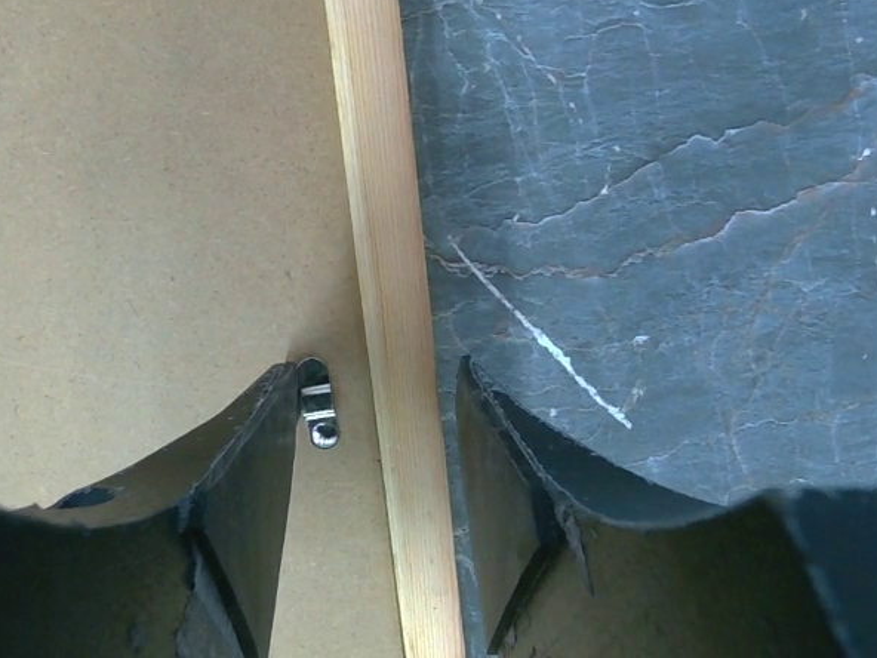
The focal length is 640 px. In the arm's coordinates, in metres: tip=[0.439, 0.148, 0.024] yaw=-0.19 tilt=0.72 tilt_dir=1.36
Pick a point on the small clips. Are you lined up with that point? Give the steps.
Small clips: pixel (317, 409)
Spot straight below the gripper: (376, 375)
Gap right in the picture: about -0.014 m
Gap up in the picture: about -0.012 m
Picture right, in the arm's axes = (cos(yaw), sin(yaw)) = (cos(-0.19), sin(-0.19)) = (0.982, -0.189)
Picture up, in the arm's axes = (-sin(yaw), cos(yaw)) = (0.189, 0.982)
Move = gap right * picture right + gap up * picture up = -0.014 * (0.982, -0.189) + (-0.012) * (0.189, 0.982) = (-0.016, -0.009) m
Target = tip + move = (0.439, 0.148) + (-0.016, -0.009) = (0.423, 0.139) m
Distance to move = sqrt((-0.016)^2 + (-0.009)^2) = 0.018 m
Lined up (within 0.02 m)? 0.018 < 0.02, so yes
